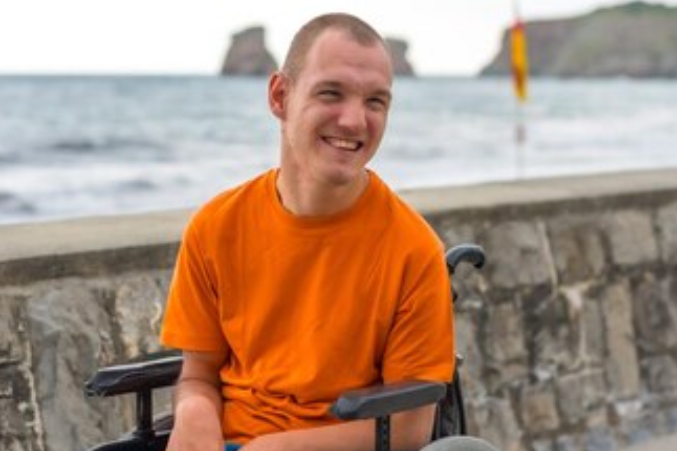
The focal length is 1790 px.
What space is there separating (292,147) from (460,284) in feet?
7.67

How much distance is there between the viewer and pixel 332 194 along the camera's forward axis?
106 inches

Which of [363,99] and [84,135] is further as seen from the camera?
[84,135]

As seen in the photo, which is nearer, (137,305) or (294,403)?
(294,403)

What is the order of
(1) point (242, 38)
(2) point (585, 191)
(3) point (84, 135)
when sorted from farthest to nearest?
(1) point (242, 38) → (3) point (84, 135) → (2) point (585, 191)

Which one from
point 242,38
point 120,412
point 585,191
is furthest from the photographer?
point 242,38

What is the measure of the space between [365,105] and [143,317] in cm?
159

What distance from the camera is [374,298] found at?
8.75 feet

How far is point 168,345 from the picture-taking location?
2823 mm

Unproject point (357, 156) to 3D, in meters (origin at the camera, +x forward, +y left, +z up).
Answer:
(2.66, -0.03, 0.10)

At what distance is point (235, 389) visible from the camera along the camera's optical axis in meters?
2.79

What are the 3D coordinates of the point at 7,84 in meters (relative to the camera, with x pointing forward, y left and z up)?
(57.39, 10.68, 4.53)

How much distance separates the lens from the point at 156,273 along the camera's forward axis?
13.7 feet

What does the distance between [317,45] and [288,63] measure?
7cm

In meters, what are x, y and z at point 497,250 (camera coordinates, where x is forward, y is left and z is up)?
(5.17, -0.46, -0.07)

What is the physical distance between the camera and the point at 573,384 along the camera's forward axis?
17.8 feet

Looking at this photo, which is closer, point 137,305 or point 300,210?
point 300,210

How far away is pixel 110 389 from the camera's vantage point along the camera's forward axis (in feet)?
9.23

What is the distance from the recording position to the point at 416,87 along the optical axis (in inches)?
2724

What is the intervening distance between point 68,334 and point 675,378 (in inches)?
101

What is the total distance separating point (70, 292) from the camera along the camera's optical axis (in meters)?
3.94

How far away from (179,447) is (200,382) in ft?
0.58

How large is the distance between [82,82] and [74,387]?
196 feet
